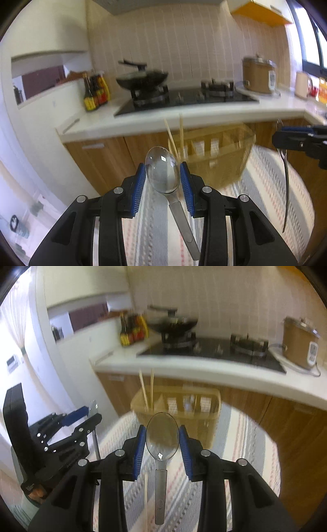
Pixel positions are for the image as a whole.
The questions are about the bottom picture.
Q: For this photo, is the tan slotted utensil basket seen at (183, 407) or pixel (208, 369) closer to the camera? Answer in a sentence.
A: When the tan slotted utensil basket seen at (183, 407) and pixel (208, 369) are compared by distance to the camera, the closer is the tan slotted utensil basket seen at (183, 407).
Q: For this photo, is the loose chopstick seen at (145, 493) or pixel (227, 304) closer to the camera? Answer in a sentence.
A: When the loose chopstick seen at (145, 493) and pixel (227, 304) are compared by distance to the camera, the closer is the loose chopstick seen at (145, 493).
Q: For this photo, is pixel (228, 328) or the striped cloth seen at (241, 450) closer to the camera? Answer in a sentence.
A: When pixel (228, 328) and the striped cloth seen at (241, 450) are compared by distance to the camera, the closer is the striped cloth seen at (241, 450).
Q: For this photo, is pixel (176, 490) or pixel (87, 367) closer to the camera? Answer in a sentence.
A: When pixel (176, 490) and pixel (87, 367) are compared by distance to the camera, the closer is pixel (176, 490).
